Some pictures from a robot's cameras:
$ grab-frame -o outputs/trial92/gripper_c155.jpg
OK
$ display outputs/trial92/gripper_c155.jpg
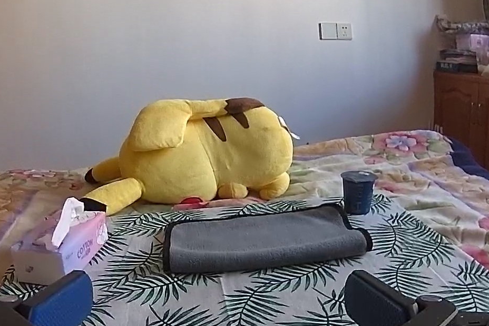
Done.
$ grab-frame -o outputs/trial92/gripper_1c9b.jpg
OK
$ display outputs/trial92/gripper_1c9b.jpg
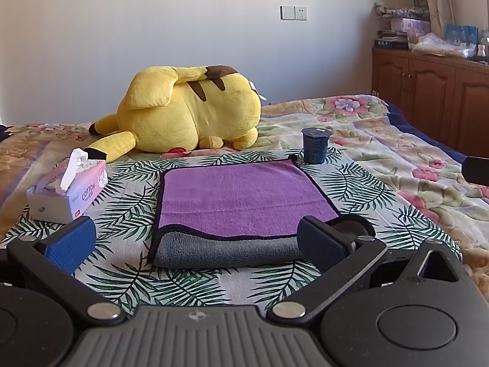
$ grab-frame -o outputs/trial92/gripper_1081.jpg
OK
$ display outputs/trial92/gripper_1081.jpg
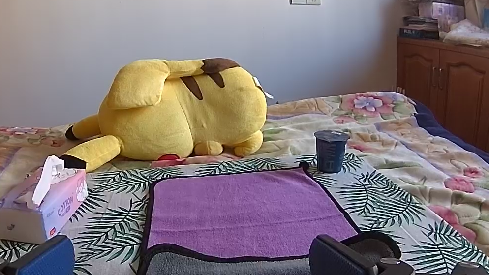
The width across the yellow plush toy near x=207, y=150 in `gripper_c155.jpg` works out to 21.4 cm.
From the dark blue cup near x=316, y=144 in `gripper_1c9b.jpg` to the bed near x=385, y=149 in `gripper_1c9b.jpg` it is 28.6 cm.
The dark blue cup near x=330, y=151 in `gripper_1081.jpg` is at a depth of 63.9 cm.
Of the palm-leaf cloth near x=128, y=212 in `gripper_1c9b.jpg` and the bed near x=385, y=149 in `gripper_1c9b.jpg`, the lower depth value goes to the palm-leaf cloth.
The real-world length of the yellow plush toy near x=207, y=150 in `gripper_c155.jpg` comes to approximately 38.0 cm.
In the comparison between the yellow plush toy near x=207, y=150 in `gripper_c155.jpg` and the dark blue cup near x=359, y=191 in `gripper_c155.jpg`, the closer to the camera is the dark blue cup.
